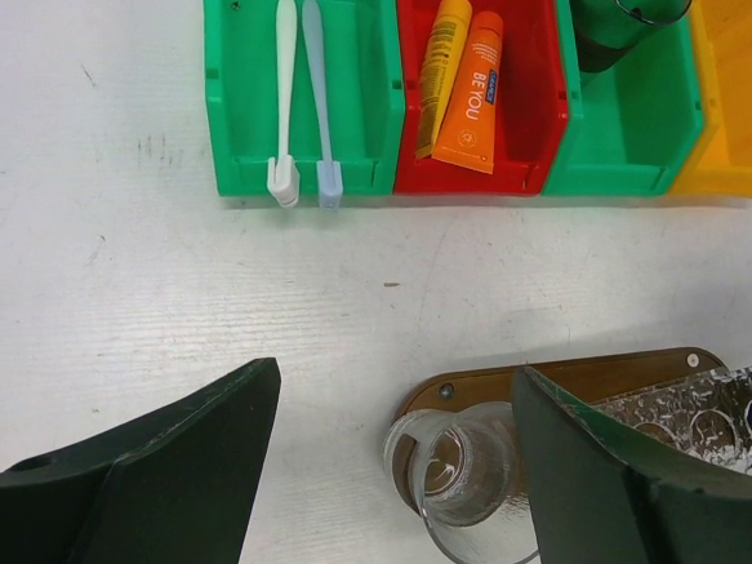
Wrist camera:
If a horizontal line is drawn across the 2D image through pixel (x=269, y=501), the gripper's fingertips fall above it.
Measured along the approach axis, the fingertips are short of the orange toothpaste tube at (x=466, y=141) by 25.1 cm.
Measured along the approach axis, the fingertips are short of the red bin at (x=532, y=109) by 28.0 cm.
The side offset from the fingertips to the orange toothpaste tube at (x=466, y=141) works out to 4.2 cm right.
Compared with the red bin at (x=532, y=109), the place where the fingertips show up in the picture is lower.
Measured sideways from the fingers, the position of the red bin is 9.2 cm right.
